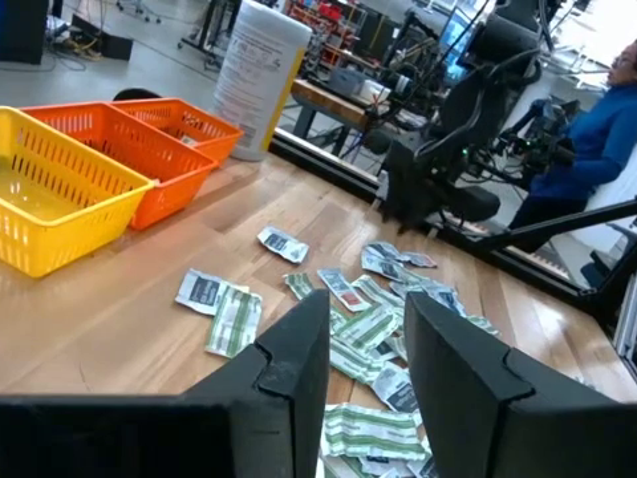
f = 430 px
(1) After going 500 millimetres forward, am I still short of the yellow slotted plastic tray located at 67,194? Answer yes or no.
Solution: no
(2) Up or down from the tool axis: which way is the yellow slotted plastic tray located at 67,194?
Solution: down
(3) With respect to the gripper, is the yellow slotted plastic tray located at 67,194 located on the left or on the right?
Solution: left
